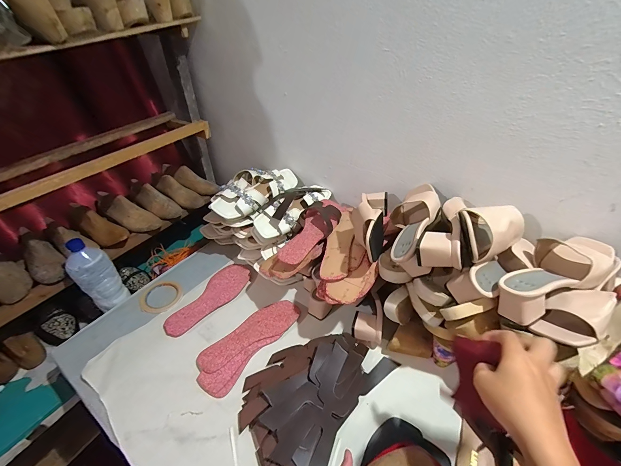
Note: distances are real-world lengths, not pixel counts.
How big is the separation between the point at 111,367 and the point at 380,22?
0.885 meters

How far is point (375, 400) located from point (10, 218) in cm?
111.1

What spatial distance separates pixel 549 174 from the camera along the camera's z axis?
50.3cm

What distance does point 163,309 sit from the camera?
0.701 metres

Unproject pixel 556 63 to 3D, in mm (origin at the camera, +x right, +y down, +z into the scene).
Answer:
(373, -257, 422)

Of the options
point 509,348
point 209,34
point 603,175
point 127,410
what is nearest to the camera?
point 509,348

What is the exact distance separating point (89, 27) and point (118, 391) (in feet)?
2.475

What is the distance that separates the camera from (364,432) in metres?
0.506

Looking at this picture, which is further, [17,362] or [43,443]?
[43,443]

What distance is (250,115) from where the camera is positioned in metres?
1.047

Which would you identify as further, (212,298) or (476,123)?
(212,298)

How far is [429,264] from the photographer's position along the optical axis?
45.4 centimetres

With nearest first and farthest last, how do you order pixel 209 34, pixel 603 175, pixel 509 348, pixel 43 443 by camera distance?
pixel 509 348 → pixel 603 175 → pixel 209 34 → pixel 43 443

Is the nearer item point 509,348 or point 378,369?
point 509,348

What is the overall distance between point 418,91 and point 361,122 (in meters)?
0.149

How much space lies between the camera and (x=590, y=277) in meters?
0.423

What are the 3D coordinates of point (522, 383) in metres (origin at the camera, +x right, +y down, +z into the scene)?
(0.201, 0.142, 0.263)

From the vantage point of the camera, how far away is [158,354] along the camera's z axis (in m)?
0.613

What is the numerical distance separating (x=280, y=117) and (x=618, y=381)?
0.845m

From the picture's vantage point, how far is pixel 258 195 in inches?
30.10

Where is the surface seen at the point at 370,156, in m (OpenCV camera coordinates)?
(0.151, -0.192, 0.697)

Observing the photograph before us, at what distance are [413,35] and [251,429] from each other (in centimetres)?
77.6

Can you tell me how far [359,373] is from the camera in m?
0.549
